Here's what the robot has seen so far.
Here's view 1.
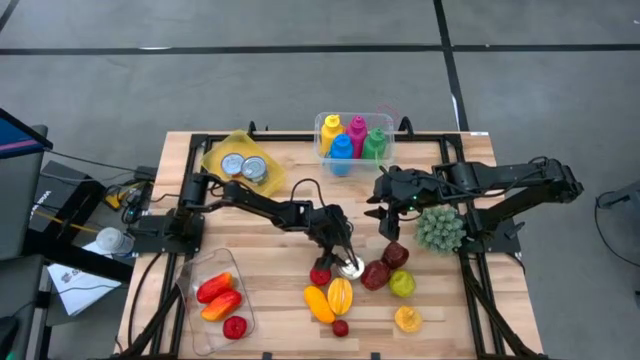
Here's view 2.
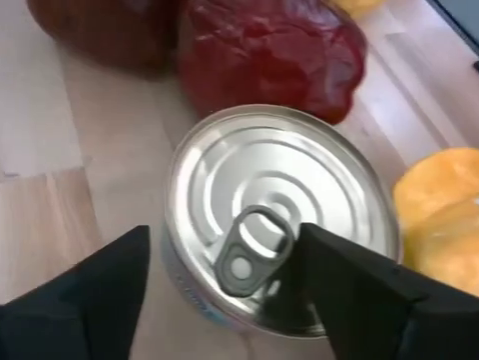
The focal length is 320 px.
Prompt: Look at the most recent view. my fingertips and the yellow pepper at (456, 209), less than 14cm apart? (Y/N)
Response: Y

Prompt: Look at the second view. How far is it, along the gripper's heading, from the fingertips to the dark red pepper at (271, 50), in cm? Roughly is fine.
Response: 4cm

